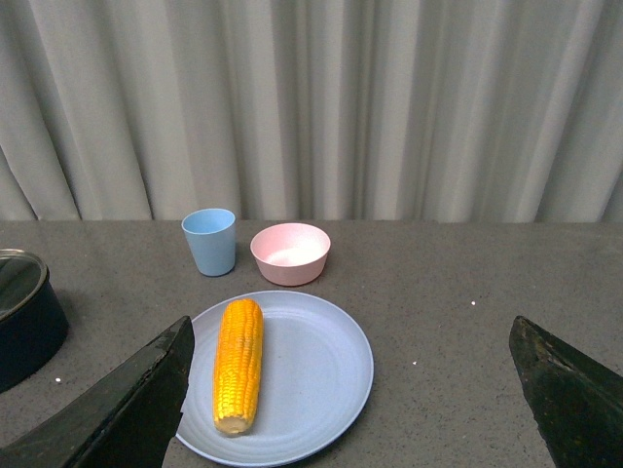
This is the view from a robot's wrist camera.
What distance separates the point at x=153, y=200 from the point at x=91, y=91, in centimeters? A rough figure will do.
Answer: 22
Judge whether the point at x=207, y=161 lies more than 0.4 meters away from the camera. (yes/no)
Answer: Yes.
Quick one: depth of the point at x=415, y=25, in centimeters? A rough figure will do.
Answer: 58
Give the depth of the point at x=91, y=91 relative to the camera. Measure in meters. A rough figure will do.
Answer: 0.62
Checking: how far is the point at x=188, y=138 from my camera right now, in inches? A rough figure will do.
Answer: 26
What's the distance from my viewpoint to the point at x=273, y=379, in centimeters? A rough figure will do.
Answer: 42
